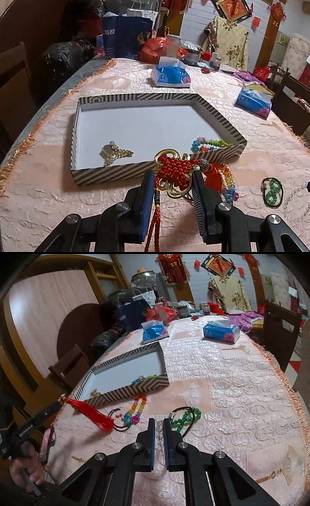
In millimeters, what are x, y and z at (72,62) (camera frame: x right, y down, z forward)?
(-451, -345, 791)

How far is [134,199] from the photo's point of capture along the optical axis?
85mm

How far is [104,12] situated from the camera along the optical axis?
3.425 feet

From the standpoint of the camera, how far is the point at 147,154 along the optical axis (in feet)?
0.991

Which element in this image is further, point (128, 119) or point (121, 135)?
point (128, 119)

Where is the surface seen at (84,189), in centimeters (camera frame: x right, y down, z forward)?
(-10.7, 9.2, 22.3)

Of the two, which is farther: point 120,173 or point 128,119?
point 128,119

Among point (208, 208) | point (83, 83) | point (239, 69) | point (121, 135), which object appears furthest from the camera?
point (239, 69)

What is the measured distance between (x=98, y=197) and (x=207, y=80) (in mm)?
699

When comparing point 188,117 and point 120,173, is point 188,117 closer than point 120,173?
No

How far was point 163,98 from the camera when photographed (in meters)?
0.450

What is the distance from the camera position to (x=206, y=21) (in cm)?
244.0

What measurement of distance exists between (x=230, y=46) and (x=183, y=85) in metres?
2.720

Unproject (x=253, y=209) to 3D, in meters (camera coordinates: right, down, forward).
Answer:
(0.161, 0.137, 0.217)

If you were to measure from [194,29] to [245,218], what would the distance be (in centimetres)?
307.6

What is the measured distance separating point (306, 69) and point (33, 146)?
403.5cm

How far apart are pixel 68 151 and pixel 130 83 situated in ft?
1.186

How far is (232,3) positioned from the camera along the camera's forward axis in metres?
2.213

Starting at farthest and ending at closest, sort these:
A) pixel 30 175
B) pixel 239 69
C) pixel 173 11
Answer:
pixel 239 69
pixel 173 11
pixel 30 175

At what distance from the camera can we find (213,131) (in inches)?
15.32

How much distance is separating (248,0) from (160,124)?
11.250ft

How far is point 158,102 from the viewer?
0.451 metres

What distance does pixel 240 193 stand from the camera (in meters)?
0.242
